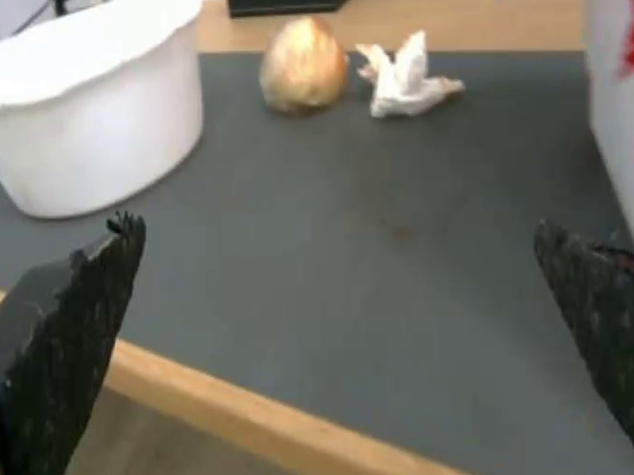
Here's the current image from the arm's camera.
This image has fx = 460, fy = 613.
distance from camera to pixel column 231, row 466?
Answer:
Approximately 1053 millimetres
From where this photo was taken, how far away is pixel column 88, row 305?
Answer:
Approximately 96 millimetres
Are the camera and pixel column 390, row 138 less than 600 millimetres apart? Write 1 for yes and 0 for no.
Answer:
1
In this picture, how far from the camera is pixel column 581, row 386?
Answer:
Approximately 229 millimetres
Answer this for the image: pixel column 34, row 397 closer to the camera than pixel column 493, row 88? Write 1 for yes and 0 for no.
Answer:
1
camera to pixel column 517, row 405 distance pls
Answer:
Approximately 228 millimetres
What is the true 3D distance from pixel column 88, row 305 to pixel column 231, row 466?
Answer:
Approximately 1041 millimetres
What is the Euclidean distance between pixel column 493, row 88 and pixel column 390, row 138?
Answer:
Approximately 117 millimetres
